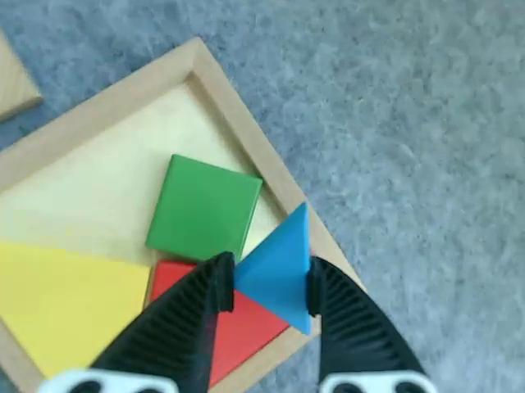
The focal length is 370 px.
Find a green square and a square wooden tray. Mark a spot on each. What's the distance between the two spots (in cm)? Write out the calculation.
Green square: at (206, 209), depth ≈ 13.8 cm
Square wooden tray: at (217, 86), depth ≈ 14.2 cm
Difference in the image plane ≈ 4.7 cm
Depth difference = 14.2 - 13.8 = 0.4 cm
Distance = √(difference in the image plane² + depth difference²) = √(4.7² + 0.4²) = 4.7 cm
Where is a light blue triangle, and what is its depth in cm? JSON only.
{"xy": [279, 262], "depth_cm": 11.1}
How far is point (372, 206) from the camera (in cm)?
16.1
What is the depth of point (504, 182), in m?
0.175
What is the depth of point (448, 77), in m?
0.171
